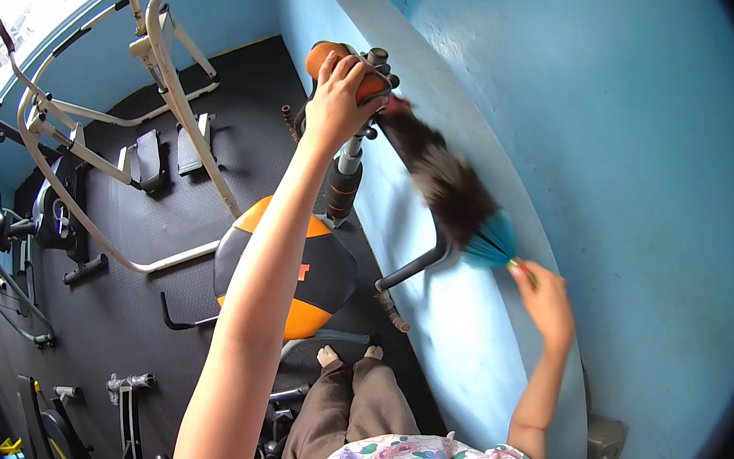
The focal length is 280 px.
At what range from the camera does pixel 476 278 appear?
460 millimetres

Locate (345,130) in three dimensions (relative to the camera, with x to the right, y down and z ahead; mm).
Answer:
(-23, -106, 282)

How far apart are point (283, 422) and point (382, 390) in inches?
27.14

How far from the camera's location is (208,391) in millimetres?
157

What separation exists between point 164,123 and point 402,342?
192.0 cm

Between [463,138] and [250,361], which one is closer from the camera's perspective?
[250,361]

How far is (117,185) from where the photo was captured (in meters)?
1.227

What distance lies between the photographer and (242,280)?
0.673 feet

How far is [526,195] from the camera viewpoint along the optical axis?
1.473ft

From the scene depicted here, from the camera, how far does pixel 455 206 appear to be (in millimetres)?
371

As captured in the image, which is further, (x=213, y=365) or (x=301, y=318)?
(x=301, y=318)

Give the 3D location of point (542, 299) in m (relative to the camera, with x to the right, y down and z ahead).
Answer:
(0.204, 0.084, 0.268)

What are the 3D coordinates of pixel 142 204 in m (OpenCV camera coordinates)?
(-1.302, -0.124, 1.216)

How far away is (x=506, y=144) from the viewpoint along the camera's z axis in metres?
1.519

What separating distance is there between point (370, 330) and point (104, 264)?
1.623 meters

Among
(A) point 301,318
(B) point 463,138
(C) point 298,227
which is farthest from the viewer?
(A) point 301,318

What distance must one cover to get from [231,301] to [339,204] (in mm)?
533

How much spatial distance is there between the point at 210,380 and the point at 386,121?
436 mm

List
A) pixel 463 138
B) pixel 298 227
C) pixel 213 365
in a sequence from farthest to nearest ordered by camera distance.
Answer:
pixel 463 138 > pixel 298 227 > pixel 213 365

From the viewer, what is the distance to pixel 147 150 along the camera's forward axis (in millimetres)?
1175

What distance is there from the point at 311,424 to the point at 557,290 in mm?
567

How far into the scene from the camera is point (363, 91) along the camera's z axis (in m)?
0.308
